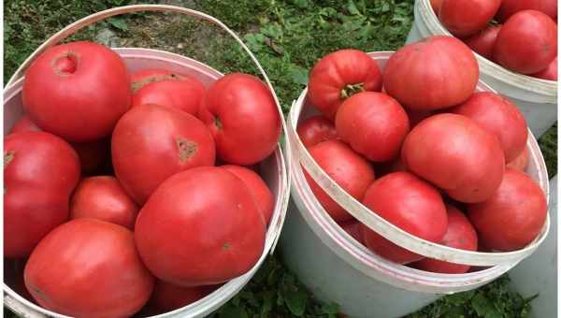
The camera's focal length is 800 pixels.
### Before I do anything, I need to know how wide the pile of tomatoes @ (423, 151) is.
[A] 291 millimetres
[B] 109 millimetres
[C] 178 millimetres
A

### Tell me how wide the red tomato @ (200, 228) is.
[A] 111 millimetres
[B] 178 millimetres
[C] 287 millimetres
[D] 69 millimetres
A

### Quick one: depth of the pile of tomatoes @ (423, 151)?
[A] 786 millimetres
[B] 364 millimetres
A

